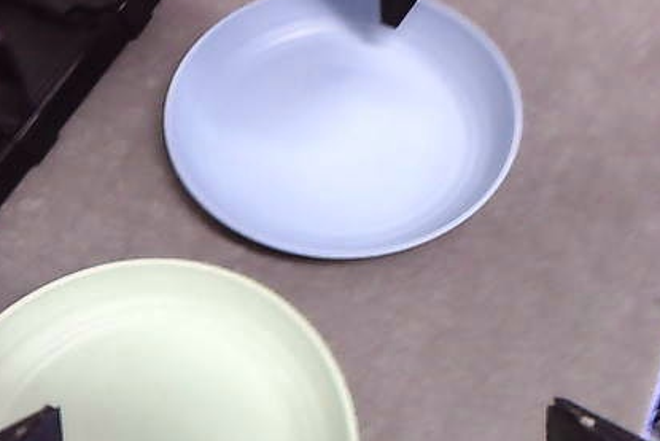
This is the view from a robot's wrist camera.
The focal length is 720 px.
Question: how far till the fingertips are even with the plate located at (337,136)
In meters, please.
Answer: 0.317

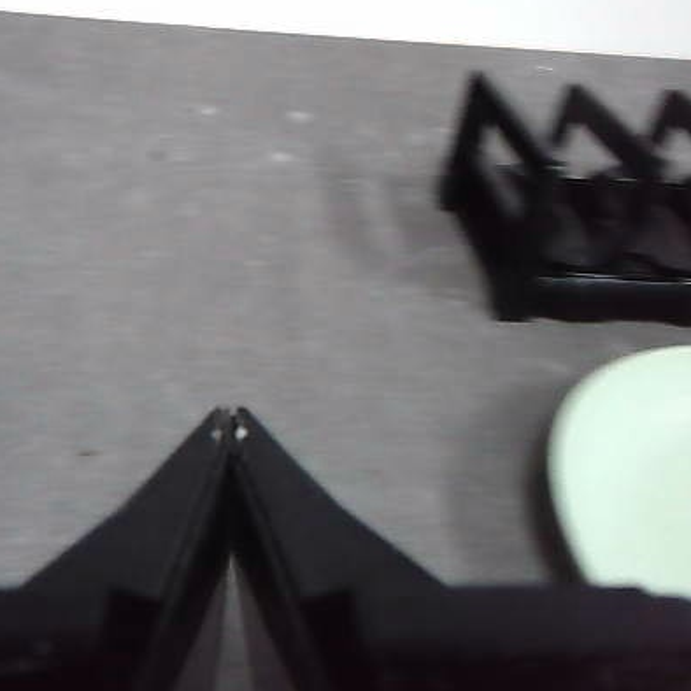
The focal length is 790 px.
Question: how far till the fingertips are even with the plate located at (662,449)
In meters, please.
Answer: 0.140

